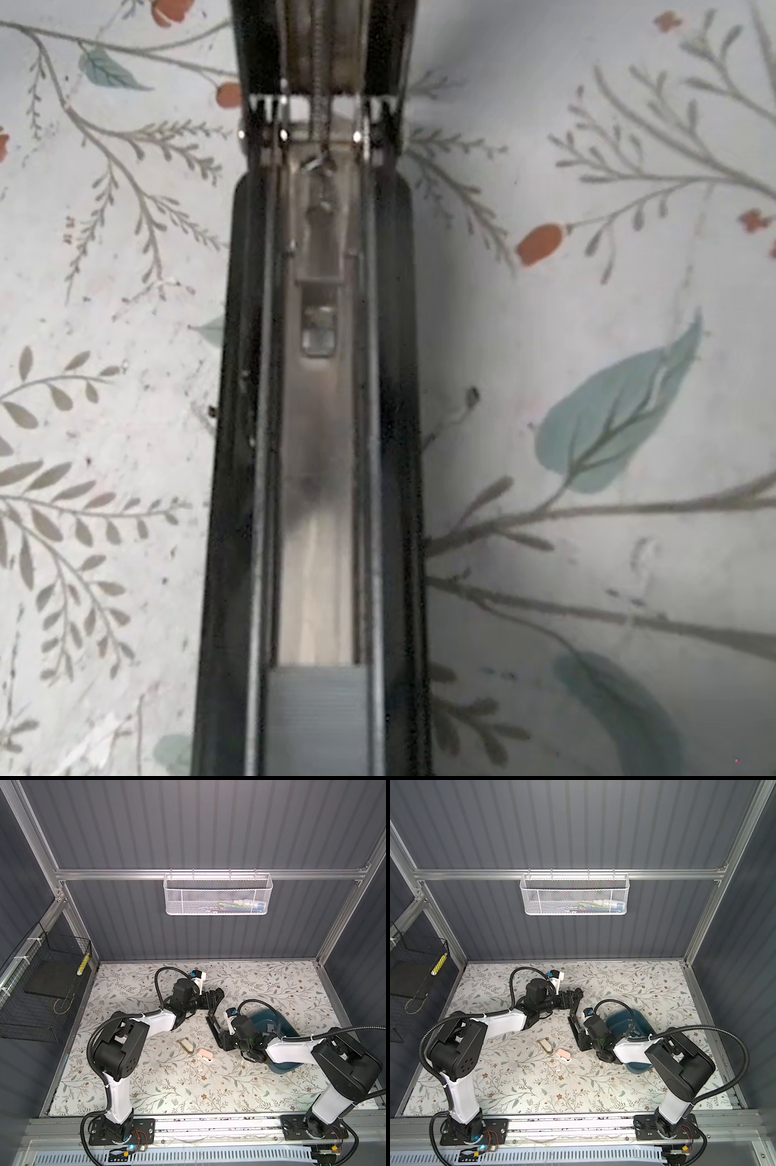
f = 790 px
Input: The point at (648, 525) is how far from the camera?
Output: 4.8 in
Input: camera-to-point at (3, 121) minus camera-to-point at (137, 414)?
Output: 1.3 in
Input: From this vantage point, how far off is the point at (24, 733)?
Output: 5.2 in
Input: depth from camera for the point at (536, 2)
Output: 6.2 in
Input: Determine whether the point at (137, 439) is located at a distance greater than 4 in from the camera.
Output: yes
